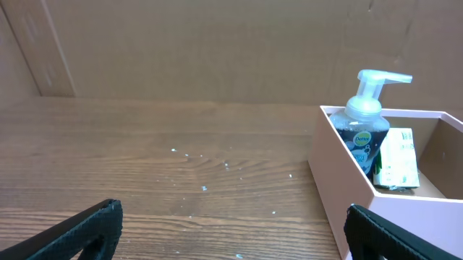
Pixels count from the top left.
Q1. Along the approach direction, how far must the gripper still advance to reach the green-and-white Dettol soap packet seen at x=396, y=169?
A1. 20.5 centimetres

Q2. how much do we shift the wrist sideways to center the fingers on the green-and-white Dettol soap packet seen at x=396, y=169
A2. 23.5 centimetres to the right

